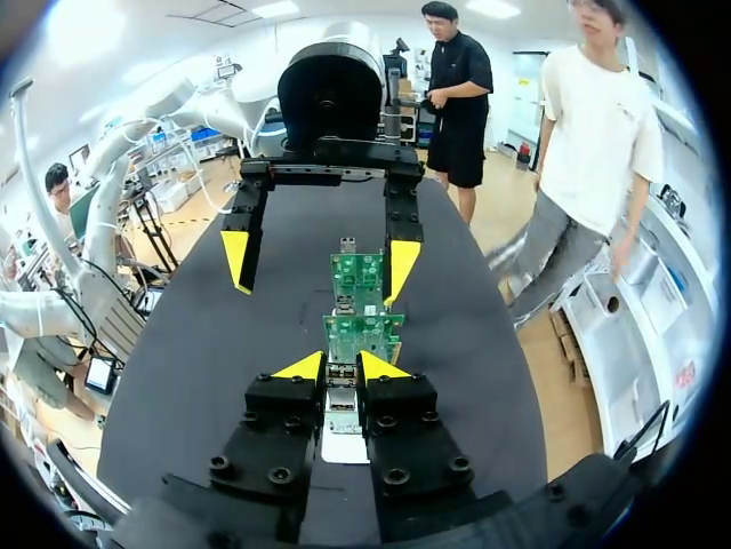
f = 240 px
the depth at the spot at x=252, y=253?
Options: 15.1 cm | 23.9 cm
15.1 cm
distance from the spot at x=430, y=331 to the spot at x=252, y=253?
Options: 27.4 cm | 5.9 cm | 12.7 cm | 2.8 cm
27.4 cm
Camera-to-spot at x=350, y=183 range?
Options: 23.0 cm | 40.2 cm | 70.1 cm
70.1 cm
